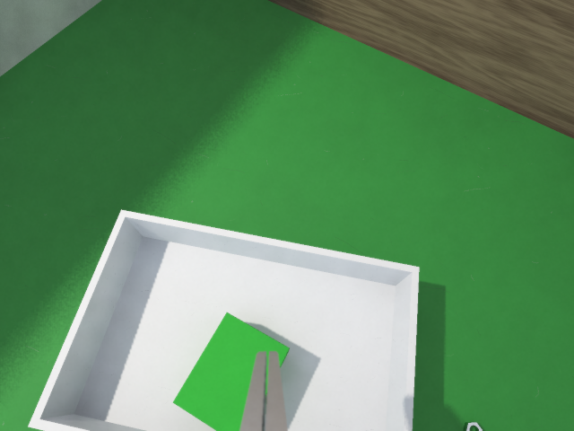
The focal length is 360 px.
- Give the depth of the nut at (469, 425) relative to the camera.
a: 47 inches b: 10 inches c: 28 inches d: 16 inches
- b
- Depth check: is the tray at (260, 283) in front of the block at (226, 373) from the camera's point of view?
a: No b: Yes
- a
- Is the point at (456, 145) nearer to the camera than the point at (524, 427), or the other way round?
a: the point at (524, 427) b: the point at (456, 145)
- a
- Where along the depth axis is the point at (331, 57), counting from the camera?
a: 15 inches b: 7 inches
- a
